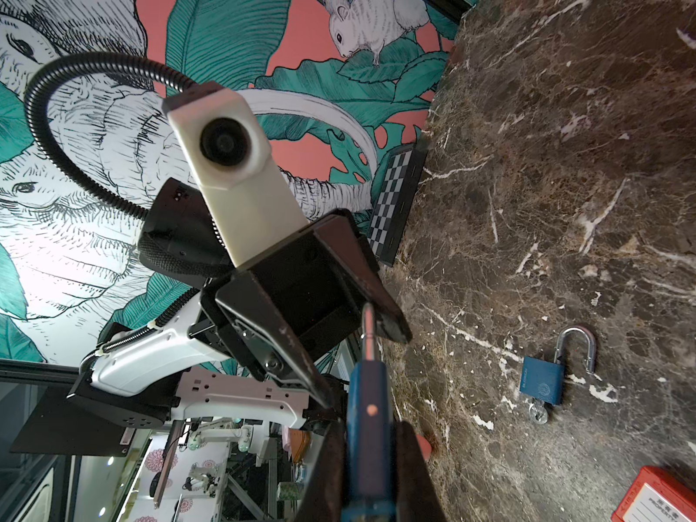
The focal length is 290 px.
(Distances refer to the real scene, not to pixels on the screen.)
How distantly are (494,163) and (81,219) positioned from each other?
2.591 feet

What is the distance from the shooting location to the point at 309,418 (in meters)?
0.469

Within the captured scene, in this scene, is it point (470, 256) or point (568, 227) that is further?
point (470, 256)

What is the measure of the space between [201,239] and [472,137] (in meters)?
0.452

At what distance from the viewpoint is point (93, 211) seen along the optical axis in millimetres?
636

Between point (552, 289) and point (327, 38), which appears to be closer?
point (552, 289)

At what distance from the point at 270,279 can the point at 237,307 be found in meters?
0.029

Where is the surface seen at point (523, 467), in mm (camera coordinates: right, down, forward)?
(174, 191, 272)

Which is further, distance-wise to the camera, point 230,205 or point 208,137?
point 230,205

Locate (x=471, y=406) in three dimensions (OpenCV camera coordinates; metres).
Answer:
(0.154, 0.169, 0.349)

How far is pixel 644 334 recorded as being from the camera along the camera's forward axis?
0.211 m

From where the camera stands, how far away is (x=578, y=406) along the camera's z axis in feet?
0.791

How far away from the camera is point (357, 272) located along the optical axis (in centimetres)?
13.4

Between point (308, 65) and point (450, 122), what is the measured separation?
1.061ft

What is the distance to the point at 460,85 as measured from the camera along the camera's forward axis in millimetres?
564

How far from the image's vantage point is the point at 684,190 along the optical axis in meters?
0.211

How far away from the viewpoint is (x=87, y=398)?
34.7 cm

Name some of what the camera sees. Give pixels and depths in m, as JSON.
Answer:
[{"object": "small silver key", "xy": [537, 412], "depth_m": 0.264}]
